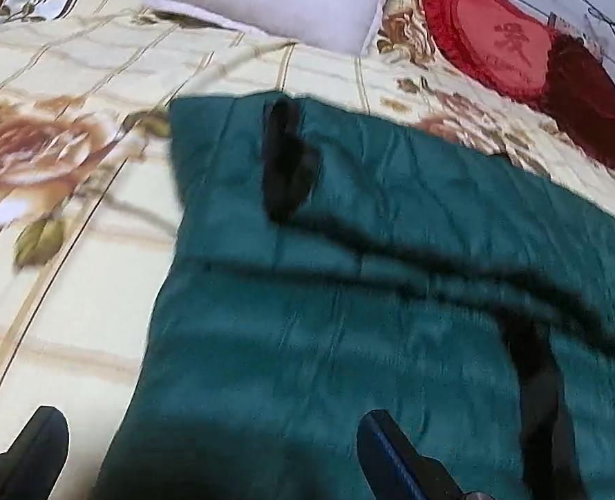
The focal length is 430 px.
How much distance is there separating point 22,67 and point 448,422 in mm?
544

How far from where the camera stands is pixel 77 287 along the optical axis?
221mm

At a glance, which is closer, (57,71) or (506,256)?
(506,256)

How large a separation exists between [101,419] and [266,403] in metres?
0.081

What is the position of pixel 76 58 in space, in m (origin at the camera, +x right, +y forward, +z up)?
(-0.270, 0.440, 0.253)

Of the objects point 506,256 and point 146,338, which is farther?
point 506,256

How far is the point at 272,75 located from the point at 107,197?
31.5 centimetres

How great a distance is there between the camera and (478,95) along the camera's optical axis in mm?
867

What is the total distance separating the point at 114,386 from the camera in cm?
18.7

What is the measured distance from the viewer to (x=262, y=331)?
0.203 metres

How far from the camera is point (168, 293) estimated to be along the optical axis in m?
0.211

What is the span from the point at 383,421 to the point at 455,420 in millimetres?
117

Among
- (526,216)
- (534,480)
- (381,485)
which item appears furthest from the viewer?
(526,216)

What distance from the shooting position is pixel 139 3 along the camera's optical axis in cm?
66.0

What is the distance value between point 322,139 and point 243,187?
0.055 meters

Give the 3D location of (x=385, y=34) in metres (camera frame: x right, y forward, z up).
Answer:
(0.200, 0.879, 0.491)

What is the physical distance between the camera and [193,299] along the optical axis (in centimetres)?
20.7

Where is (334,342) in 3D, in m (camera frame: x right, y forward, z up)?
(0.014, 0.210, -0.046)

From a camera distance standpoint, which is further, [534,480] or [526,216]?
[526,216]

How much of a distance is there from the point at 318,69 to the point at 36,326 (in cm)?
51.3

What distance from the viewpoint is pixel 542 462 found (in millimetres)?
186

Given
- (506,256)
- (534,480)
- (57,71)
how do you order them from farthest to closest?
(57,71), (506,256), (534,480)

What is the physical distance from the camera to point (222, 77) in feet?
1.542
